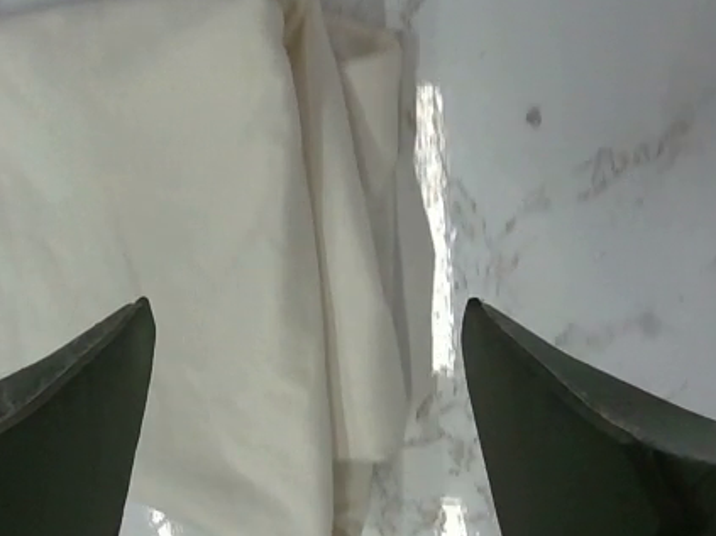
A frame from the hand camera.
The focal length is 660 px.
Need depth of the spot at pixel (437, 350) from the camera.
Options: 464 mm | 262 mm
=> 262 mm
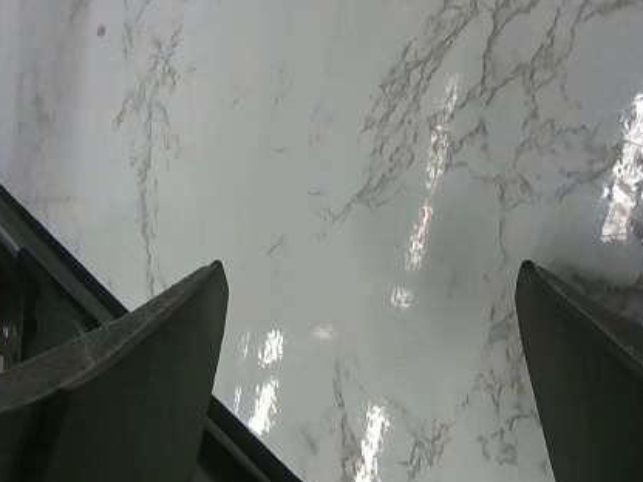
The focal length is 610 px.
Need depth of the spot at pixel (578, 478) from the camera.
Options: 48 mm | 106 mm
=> 106 mm
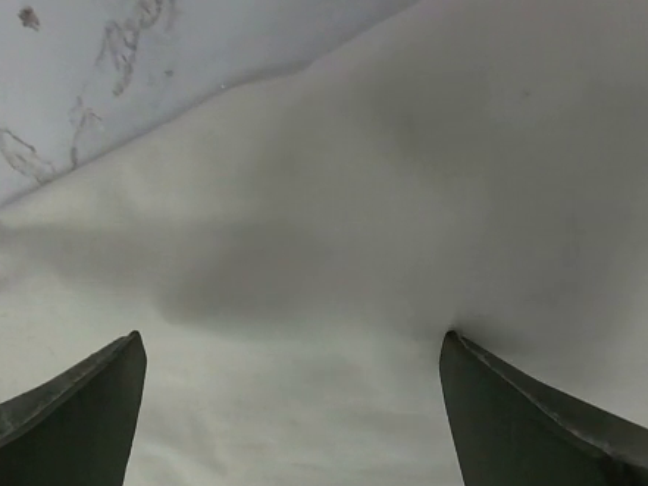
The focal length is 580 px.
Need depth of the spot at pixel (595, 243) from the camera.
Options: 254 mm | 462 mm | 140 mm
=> 140 mm
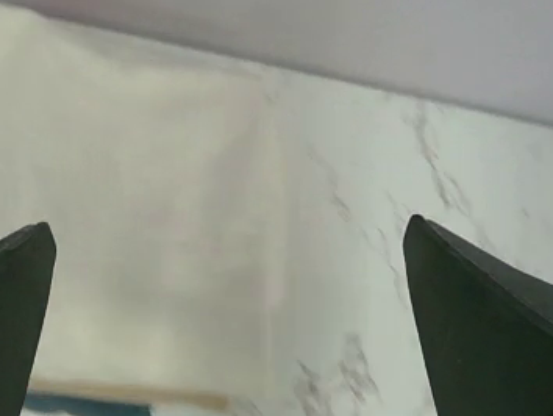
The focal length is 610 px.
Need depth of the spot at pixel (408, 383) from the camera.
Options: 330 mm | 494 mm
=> 494 mm
